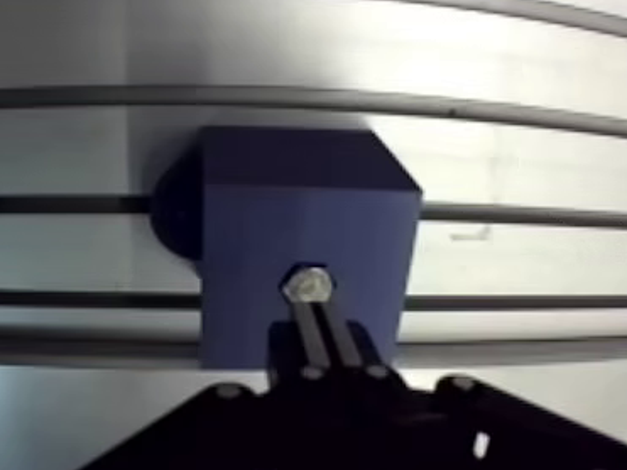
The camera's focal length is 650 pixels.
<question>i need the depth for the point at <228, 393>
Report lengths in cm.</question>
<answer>12.7 centimeters</answer>
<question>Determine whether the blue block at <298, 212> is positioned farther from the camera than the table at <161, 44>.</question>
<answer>no</answer>
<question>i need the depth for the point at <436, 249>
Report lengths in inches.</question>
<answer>12.3 inches</answer>
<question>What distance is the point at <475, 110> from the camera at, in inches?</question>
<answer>11.5 inches</answer>
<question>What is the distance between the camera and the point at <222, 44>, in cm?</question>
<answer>25.5 centimeters</answer>
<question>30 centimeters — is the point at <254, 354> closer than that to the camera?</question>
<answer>yes</answer>
